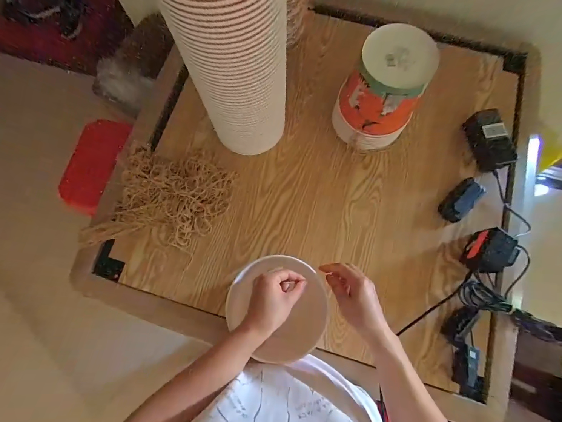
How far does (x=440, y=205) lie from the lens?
2.004 feet

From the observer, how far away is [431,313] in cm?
55.7

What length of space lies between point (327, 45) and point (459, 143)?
411 millimetres

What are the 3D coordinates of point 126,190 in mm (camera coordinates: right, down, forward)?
(-332, -44, 584)

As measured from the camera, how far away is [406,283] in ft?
1.89

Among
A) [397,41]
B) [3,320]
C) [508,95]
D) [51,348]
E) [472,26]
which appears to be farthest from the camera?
[472,26]

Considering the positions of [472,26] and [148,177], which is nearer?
[148,177]

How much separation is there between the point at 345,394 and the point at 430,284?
300 millimetres

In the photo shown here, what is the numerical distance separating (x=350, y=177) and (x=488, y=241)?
29.6cm

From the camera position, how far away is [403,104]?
54.4 cm

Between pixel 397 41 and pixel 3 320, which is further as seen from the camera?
pixel 3 320

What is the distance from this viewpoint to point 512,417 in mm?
913

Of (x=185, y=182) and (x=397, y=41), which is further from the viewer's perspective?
(x=185, y=182)

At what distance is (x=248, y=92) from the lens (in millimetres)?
512

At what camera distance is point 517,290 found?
22.58 inches

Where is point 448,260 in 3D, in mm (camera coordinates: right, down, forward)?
(355, 104, 576)

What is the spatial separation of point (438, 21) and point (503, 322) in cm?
76.9

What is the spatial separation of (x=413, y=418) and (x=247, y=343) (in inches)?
9.03

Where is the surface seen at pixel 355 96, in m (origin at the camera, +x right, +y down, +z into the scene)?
(0.143, -0.221, 0.526)

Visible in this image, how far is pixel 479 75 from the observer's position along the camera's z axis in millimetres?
693

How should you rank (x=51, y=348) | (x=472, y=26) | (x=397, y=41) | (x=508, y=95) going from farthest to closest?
(x=472, y=26)
(x=508, y=95)
(x=51, y=348)
(x=397, y=41)

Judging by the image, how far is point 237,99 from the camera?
1.719ft

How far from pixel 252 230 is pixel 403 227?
1.106 ft
